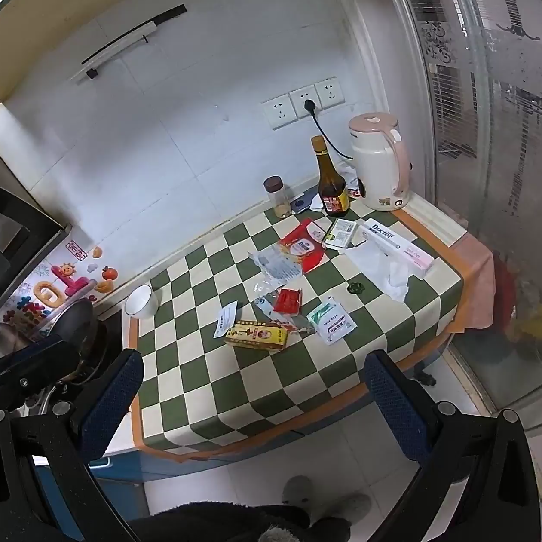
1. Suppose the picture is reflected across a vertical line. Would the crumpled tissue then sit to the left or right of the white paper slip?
Left.
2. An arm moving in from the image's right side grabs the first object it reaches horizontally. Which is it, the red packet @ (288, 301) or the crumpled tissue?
The crumpled tissue.
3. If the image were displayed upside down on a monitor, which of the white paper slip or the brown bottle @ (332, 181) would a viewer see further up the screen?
The white paper slip.
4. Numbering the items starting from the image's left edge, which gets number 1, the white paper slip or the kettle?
The white paper slip.
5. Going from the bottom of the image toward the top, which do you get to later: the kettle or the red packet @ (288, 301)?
The kettle.
